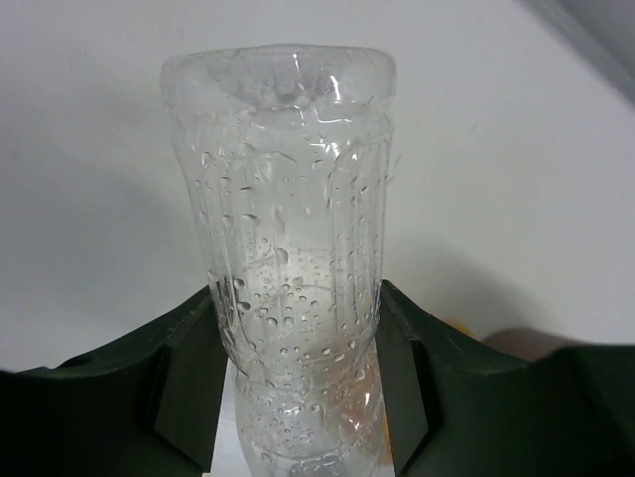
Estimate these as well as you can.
What distance is the spot at <63, 189> from the camera at? Answer in a sentence. The image puts the spot at <63, 189> at a depth of 23.5 centimeters.
What distance is the spot at <120, 395> from the camera at? Answer in a sentence. The image puts the spot at <120, 395> at a depth of 6.4 centimeters.
What distance is the spot at <416, 462> from the camera at? Answer in a sentence. The image puts the spot at <416, 462> at a depth of 8.7 centimeters.
What distance is the spot at <32, 364> from the camera at? Answer in a sentence. The image puts the spot at <32, 364> at a depth of 23.4 centimeters.
What distance is the spot at <494, 337> from the camera at? Answer in a sentence. The image puts the spot at <494, 337> at a depth of 36.3 centimeters.
What distance is the spot at <103, 216> from the camera at? Answer in a sentence. The image puts the spot at <103, 216> at a depth of 24.4 centimeters.
Depth to the spot at <581, 203>, please. Answer in a sentence. From the viewpoint of this photo, the spot at <581, 203> is 39.9 centimeters away.
